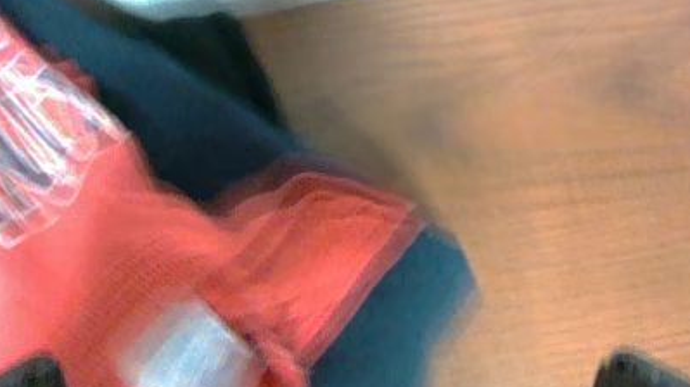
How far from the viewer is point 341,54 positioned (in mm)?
323

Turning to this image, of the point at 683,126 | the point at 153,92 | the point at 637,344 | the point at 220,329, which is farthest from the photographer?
the point at 683,126

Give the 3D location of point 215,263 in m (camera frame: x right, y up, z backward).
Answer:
(-0.042, -0.023, -0.183)

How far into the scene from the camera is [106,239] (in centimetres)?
18.4

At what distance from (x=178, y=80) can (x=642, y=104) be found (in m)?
0.245

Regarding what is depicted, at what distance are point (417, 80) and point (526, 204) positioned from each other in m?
0.091

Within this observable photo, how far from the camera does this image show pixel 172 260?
0.596ft

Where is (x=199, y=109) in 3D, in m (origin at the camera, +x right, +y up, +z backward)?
(-0.058, 0.033, -0.221)

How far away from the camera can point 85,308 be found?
0.175 metres

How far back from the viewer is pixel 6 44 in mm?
197

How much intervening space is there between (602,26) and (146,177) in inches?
10.40

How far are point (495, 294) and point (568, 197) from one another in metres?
0.065

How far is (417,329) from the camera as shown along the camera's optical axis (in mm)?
209

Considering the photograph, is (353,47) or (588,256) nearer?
(588,256)

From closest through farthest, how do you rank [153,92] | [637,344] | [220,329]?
1. [220,329]
2. [153,92]
3. [637,344]

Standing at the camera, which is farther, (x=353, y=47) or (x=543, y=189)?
(x=353, y=47)

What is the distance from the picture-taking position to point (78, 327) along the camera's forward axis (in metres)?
0.173

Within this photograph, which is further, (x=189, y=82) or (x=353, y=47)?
(x=353, y=47)

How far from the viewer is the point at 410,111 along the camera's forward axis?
0.313m

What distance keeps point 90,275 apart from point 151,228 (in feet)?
0.078

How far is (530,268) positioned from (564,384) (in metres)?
0.058

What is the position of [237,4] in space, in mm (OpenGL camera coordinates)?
(-63, 111, -326)

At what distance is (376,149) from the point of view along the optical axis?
1.012 ft
